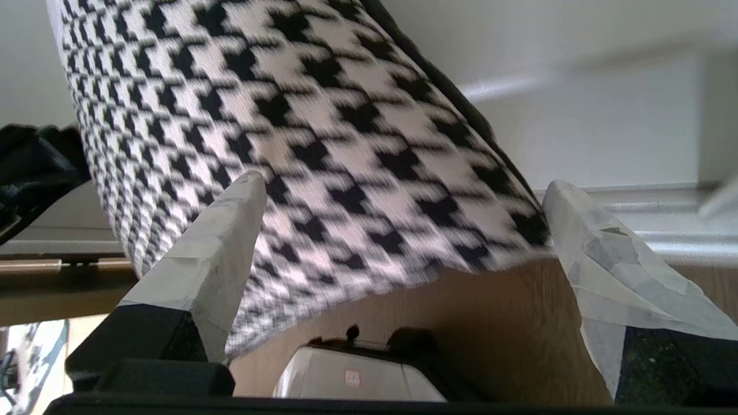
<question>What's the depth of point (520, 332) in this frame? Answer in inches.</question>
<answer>Its depth is about 27.6in.</answer>
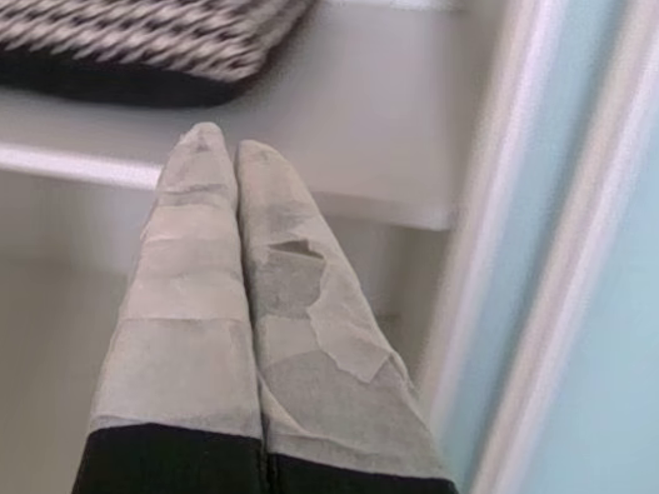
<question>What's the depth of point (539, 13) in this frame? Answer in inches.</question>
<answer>Its depth is about 15.8in.</answer>
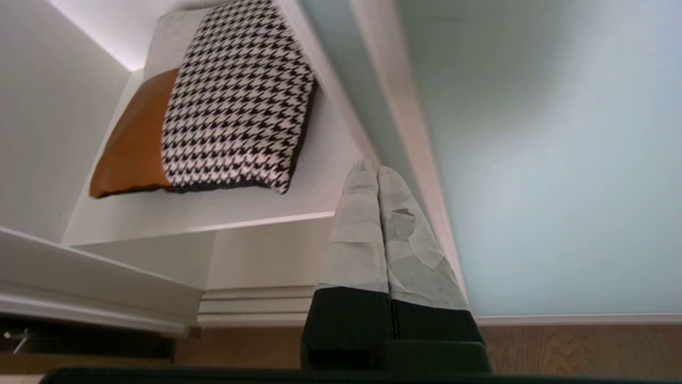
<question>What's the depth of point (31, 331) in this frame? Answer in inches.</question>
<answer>Its depth is about 32.2in.</answer>
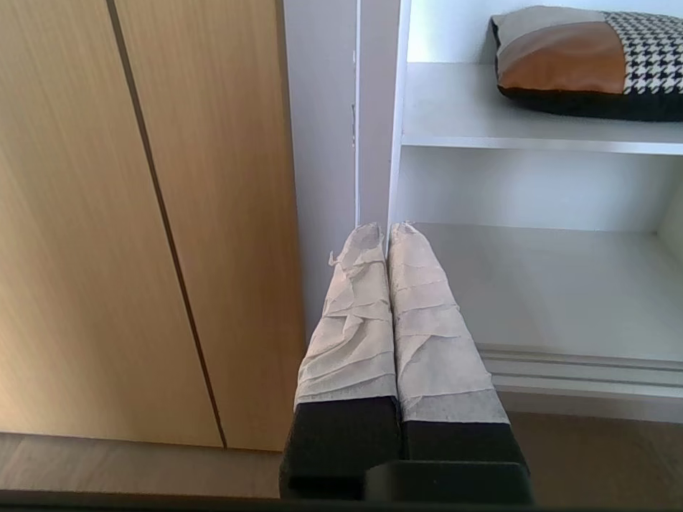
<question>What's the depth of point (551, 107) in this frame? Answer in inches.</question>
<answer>Its depth is about 31.6in.</answer>
